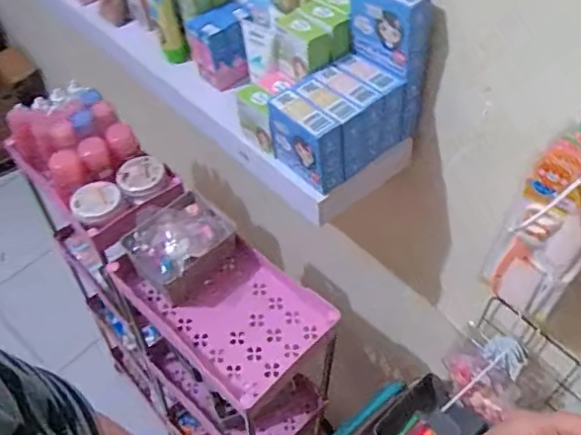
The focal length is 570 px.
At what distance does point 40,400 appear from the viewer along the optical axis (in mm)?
266

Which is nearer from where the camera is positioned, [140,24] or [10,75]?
[140,24]

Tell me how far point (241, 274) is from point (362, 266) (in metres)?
0.290

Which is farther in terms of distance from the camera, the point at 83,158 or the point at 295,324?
the point at 83,158

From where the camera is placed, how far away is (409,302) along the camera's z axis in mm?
985

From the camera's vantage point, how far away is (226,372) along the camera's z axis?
0.750m

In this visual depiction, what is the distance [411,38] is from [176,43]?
0.337 meters

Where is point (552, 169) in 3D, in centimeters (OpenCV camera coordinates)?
(21.9, -4.0, 47.4)

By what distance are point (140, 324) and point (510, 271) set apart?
692 millimetres

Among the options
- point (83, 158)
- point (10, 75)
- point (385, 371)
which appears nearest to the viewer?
point (83, 158)

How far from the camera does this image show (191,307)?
0.803m

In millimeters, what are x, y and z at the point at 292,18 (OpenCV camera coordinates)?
(3, -219, 625)

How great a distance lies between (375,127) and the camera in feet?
1.989

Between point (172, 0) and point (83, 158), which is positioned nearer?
point (172, 0)

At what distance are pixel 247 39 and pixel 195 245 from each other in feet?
0.922

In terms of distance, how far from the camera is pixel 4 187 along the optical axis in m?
1.769

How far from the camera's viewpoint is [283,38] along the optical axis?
621mm

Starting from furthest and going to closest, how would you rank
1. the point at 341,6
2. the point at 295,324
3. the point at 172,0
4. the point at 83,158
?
the point at 83,158, the point at 295,324, the point at 172,0, the point at 341,6

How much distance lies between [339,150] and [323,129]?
37mm

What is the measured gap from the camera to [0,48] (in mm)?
1681

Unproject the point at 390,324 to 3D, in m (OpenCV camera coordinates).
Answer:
(0.176, 0.188, 0.996)

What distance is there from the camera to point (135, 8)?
799 mm

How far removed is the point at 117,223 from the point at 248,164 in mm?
289
